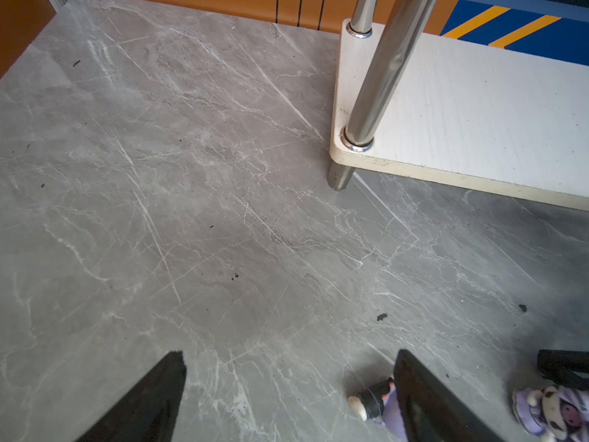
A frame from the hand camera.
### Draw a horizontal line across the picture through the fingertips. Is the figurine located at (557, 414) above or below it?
below

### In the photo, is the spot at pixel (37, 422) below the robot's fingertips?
yes

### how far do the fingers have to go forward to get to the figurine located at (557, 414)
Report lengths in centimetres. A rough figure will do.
4 cm

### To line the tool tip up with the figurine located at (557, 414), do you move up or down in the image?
down

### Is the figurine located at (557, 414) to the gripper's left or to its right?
right

